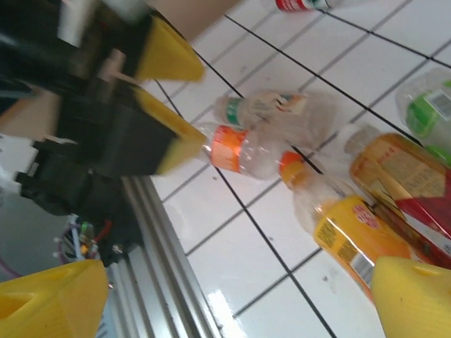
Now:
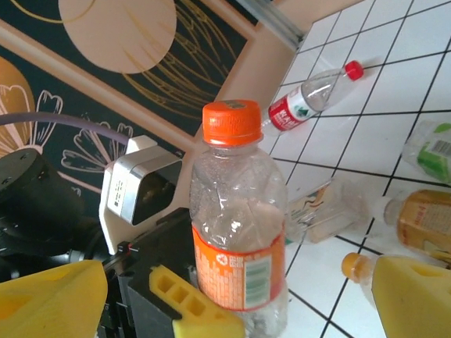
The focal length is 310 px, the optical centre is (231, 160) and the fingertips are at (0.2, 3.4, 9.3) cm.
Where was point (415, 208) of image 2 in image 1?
[384, 148]
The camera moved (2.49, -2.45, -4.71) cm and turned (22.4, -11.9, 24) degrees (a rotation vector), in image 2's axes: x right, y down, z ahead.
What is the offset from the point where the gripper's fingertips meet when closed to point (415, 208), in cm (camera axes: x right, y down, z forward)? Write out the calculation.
Match in image 1: (384, 148)
Lens distortion: small
Corrected for the turn = (384, 148) rotated by (-22.4, 11.9, -24) degrees = (483, 188)
Parallax in x = 483 - 415 = 68 px
Pixels from centre = 483 - 231 = 252 px
Depth = (focal length * move right - pixels from centre * move ahead) / parallax = (310 * 2.49 - 252 * (-4.71)) / 68 = (771.9 - (-1186.92)) / 68 = 1958.82 / 68 = 28.8 cm
Right of the camera ~ 17.3 cm
Down from the camera ~ 4.5 cm
From the fingertips = (right, down, depth) - fingertips = (17.3, 4.5, 28.8) - (0.2, 3.4, 9.3) = (17.1, 1.1, 19.5) cm
Between the fingers? no
